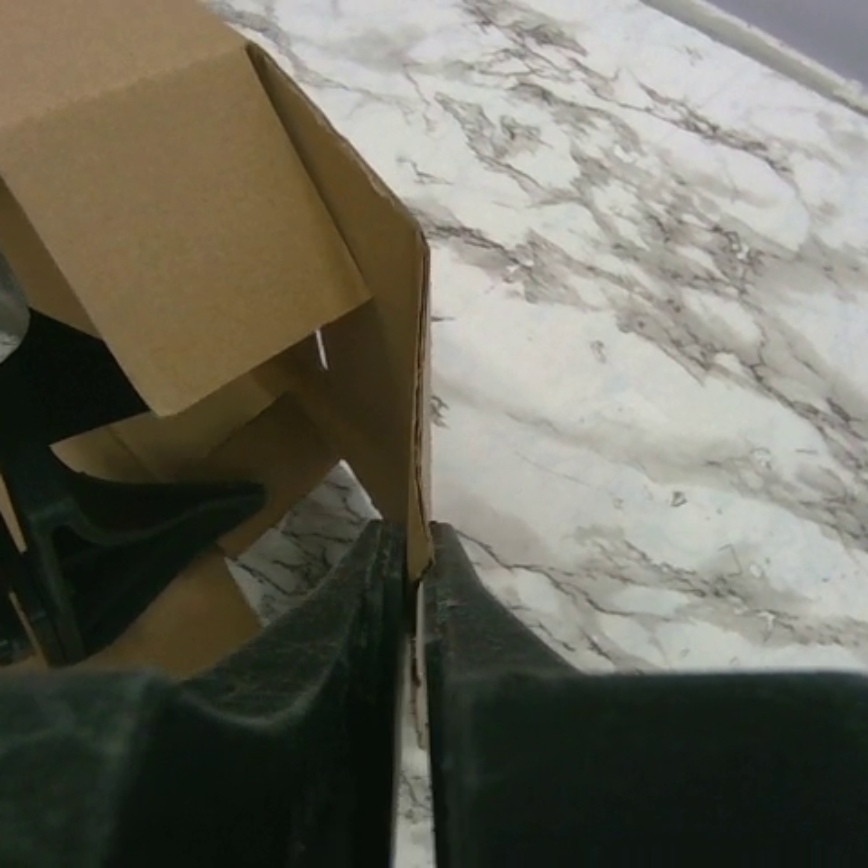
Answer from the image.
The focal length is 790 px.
How far ahead along the tool axis is the cardboard seen at (199, 226) from the TCP?
a: 5.2 cm
b: 11.1 cm
a
Is the robot's tool lined up with the cardboard seen at (199, 226), allowing 2.8 cm of error?
a: No
b: Yes
a
